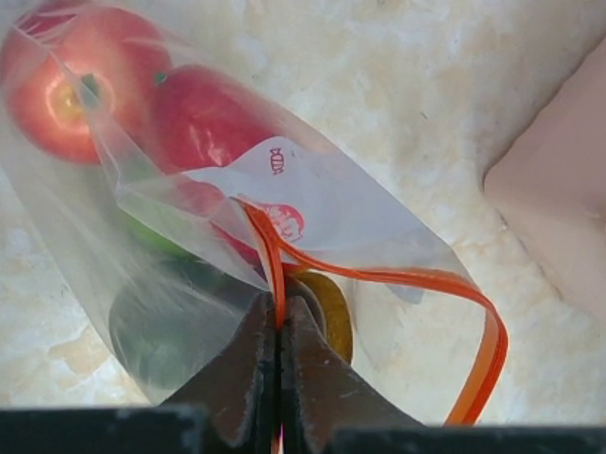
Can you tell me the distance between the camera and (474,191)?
44.4 cm

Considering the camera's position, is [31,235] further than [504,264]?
No

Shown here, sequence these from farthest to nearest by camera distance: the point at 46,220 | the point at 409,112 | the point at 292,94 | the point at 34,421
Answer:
1. the point at 409,112
2. the point at 292,94
3. the point at 46,220
4. the point at 34,421

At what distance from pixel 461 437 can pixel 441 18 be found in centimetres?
41.0

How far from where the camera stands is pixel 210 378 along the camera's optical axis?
3.57 inches

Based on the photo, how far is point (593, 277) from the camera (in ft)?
1.309

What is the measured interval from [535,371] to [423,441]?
531mm

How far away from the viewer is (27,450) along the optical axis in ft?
0.104

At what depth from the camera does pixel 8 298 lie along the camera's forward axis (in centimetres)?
32.5

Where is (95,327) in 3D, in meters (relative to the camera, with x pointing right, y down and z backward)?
(-0.127, 0.061, -0.343)

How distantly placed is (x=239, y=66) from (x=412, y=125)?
13.2cm

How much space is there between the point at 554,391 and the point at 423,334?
0.548ft

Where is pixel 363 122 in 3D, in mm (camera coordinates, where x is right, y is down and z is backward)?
(41, -71, -394)

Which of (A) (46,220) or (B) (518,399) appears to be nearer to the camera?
(A) (46,220)

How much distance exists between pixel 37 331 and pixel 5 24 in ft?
0.574

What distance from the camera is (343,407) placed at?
0.264 feet

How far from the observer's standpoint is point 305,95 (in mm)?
373

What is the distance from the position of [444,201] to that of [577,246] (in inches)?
3.86

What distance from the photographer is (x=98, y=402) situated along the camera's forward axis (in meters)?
0.359

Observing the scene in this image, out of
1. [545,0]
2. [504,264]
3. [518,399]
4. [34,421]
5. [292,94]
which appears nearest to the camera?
[34,421]

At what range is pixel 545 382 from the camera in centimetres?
52.0

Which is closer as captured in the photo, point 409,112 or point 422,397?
point 409,112

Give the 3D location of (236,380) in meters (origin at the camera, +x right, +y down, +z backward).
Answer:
(-0.011, 0.024, -0.090)
